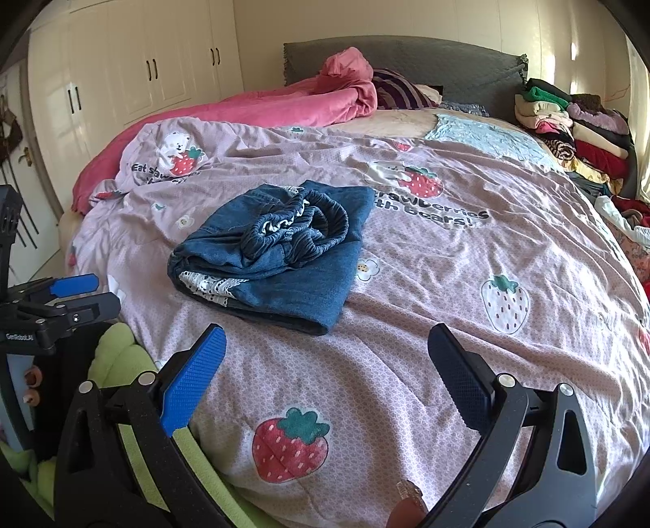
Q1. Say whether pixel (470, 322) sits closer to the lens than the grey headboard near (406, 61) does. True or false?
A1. true

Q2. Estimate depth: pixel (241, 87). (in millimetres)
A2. About 2389 millimetres.

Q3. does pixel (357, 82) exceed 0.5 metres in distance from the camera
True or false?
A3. true

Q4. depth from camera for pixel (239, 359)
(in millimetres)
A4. Its depth is about 194 millimetres.

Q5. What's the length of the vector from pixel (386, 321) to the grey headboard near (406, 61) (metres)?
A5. Just about 2.108 metres.

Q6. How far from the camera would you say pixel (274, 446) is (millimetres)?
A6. It's roughly 143 millimetres from the lens.

